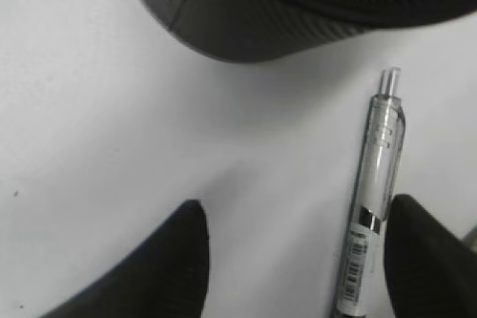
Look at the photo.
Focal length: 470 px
Q: Looking down from my wrist, is the grey pen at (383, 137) off to my left?
A: Nope.
Q: Along the tool's pointing axis, how far past the tip is the grey pen in millimetres?
A: 57 millimetres.
